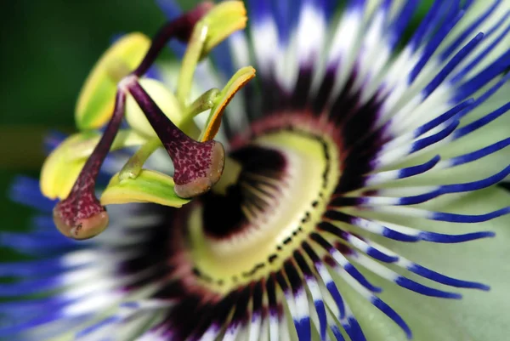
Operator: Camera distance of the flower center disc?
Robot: 103 millimeters.
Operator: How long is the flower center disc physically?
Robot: 18 millimeters.
